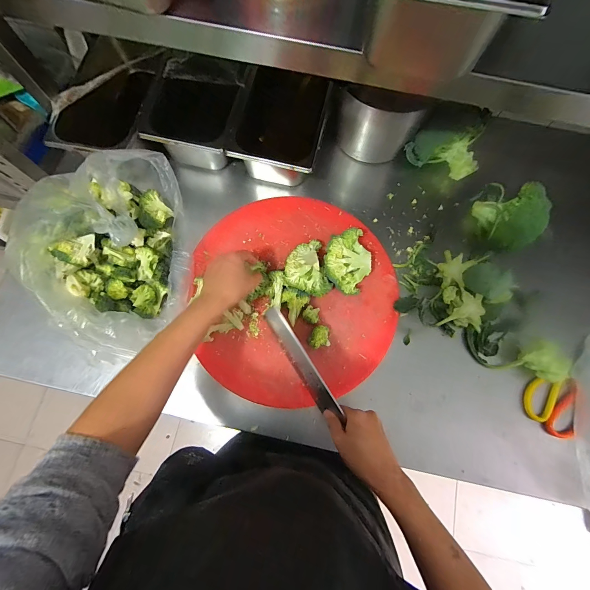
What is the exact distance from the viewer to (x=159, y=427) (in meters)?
1.168

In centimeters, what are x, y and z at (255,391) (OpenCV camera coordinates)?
(-7.0, 17.0, 51.7)

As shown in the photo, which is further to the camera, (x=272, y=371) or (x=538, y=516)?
(x=538, y=516)

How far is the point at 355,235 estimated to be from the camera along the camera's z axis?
53.5 cm

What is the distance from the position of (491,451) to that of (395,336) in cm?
24.9

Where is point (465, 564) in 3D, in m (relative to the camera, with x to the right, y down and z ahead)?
(0.172, 0.273, 0.296)

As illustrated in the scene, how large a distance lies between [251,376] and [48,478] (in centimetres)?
30.9

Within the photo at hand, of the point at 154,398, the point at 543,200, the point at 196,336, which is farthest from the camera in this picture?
the point at 543,200

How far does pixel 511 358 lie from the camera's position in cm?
53.8

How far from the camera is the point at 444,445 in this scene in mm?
514

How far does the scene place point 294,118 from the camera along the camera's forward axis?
67.0cm

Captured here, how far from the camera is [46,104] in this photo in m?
0.588

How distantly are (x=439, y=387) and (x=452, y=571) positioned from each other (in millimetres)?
291

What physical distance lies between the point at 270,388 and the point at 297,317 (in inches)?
5.33

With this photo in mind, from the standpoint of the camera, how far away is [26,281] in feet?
1.429

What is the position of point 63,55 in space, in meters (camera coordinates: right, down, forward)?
(-0.530, -0.548, 0.672)

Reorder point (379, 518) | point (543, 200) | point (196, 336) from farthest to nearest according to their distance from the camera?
point (543, 200), point (379, 518), point (196, 336)

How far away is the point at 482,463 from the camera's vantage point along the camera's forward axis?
1.650 feet

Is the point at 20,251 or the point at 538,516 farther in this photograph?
the point at 538,516

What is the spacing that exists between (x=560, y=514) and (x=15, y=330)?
1920 millimetres

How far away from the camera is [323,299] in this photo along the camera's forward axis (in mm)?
561

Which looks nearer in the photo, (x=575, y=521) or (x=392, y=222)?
(x=392, y=222)

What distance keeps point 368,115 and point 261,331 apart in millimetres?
472
